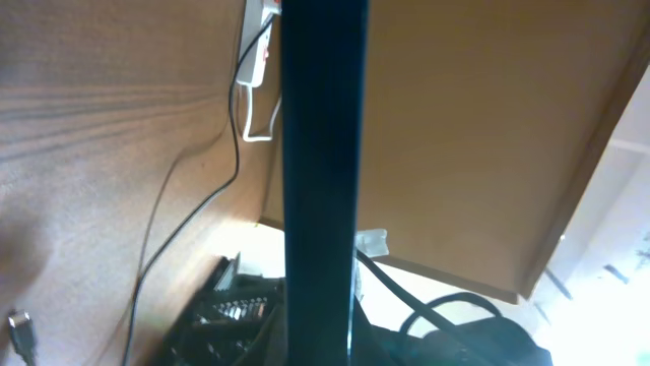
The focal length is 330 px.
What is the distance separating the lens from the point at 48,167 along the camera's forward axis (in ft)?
0.63

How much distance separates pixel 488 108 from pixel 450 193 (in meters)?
0.23

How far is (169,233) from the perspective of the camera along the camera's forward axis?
37.3 cm

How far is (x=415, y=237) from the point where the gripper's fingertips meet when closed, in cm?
86.1

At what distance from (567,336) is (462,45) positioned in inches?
102.08

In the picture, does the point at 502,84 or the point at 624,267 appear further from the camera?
the point at 624,267

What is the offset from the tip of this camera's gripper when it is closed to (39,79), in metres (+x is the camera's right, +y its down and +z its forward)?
(-0.152, -0.089, 0.079)

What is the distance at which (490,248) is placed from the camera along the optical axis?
2.908 ft

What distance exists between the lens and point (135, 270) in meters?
0.32

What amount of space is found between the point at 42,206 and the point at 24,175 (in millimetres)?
25

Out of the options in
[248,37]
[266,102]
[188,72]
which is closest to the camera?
[188,72]

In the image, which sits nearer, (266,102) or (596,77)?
(266,102)

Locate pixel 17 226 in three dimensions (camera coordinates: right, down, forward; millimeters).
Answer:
(-171, 24, 182)

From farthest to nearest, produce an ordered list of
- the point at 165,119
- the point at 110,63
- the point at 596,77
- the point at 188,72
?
the point at 596,77
the point at 188,72
the point at 165,119
the point at 110,63

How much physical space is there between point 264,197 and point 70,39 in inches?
28.99

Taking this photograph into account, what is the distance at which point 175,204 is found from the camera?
37.0cm

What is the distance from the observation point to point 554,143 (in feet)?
2.59

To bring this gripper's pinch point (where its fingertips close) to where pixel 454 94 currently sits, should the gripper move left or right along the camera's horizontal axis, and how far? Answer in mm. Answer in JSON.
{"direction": "right", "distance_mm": 313}

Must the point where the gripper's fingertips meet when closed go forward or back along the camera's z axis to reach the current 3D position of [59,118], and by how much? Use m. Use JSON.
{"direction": "forward", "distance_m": 0.096}

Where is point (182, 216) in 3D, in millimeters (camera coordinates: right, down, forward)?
(-172, 39, 396)

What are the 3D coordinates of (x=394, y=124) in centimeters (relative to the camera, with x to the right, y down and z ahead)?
(17.4, -14.9, 83.5)

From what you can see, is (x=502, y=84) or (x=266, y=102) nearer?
(x=266, y=102)

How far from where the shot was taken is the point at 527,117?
30.88 inches

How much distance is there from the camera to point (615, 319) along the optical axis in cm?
197.4

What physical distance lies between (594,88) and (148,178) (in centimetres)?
92.2

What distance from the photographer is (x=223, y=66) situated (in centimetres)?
41.1

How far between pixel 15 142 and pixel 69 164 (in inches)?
1.52
